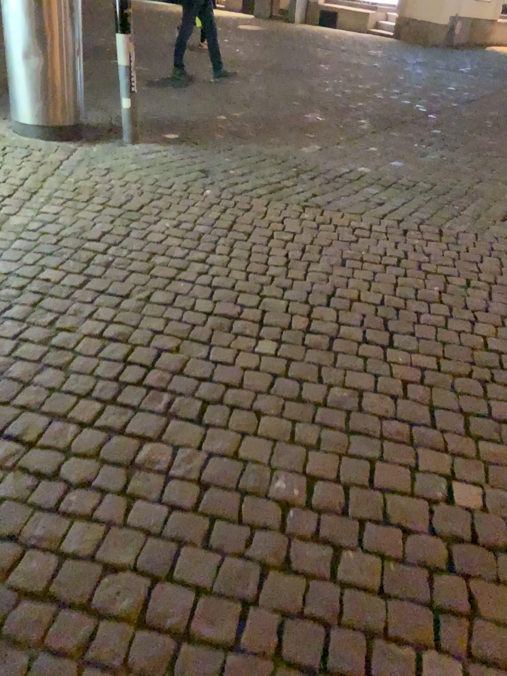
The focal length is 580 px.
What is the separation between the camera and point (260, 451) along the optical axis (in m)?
1.75

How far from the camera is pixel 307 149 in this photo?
4655mm

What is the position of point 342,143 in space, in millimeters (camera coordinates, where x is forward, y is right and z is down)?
(4879, 752, -1631)

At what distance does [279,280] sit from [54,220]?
126 cm

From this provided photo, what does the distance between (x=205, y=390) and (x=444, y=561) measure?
35.8 inches

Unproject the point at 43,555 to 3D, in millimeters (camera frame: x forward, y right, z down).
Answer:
(1386, -496, 515)

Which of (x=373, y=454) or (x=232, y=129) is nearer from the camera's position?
(x=373, y=454)

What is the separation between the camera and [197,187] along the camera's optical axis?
3.70 metres

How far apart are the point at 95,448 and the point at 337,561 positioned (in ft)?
2.47

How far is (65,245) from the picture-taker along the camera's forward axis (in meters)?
2.81

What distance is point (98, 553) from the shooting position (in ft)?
4.61

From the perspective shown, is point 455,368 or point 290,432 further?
point 455,368

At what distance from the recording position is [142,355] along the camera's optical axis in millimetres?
2112

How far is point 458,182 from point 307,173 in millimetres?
1124

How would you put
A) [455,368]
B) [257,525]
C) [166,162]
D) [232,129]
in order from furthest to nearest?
[232,129] → [166,162] → [455,368] → [257,525]

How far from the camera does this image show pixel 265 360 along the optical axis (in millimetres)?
2154

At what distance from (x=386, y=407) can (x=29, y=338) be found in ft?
4.28

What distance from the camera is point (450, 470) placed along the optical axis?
1.74m

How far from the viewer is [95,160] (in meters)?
3.93

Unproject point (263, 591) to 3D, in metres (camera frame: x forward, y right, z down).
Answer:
(1.36, 0.02, 0.59)

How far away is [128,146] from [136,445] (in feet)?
10.2

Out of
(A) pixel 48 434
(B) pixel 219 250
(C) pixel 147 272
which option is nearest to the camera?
(A) pixel 48 434

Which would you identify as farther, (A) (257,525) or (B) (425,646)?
(A) (257,525)
